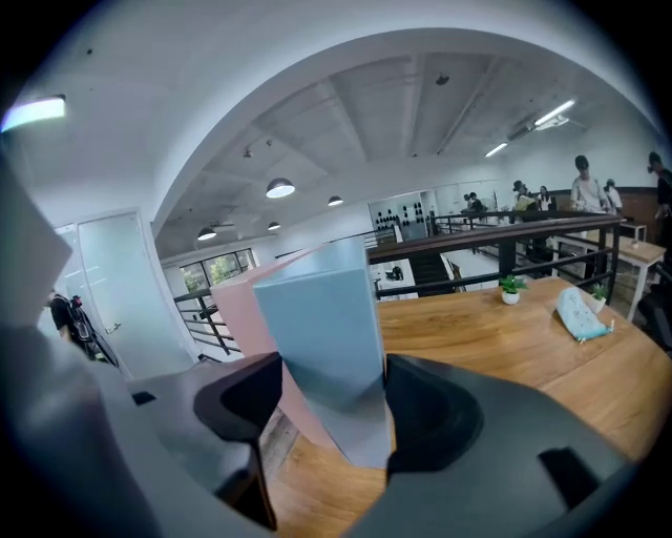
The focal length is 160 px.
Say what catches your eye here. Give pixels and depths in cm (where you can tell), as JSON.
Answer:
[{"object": "blue box", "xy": [321, 337]}, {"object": "pink box", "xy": [233, 304], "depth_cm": 12.1}]

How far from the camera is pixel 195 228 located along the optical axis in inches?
159.39

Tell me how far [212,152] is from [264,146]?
244.4cm

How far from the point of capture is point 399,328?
1.577 ft

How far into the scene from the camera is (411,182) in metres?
5.09

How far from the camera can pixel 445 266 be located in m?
4.61

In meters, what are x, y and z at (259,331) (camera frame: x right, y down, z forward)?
(-0.063, 0.047, 0.123)

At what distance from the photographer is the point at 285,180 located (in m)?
2.37

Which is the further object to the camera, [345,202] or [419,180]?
[345,202]

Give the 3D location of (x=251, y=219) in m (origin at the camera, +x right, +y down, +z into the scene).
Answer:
(-2.808, -1.930, 4.820)

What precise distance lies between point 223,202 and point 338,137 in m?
3.88

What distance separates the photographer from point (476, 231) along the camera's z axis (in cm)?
55.2

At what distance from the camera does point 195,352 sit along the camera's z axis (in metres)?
1.75

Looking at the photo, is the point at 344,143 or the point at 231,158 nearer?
the point at 231,158

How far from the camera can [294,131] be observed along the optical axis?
2.57 metres

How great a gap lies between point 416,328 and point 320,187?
6737mm

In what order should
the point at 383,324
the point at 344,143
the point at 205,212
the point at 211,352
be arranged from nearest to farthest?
the point at 383,324
the point at 211,352
the point at 344,143
the point at 205,212

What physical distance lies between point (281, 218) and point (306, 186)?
204.0cm
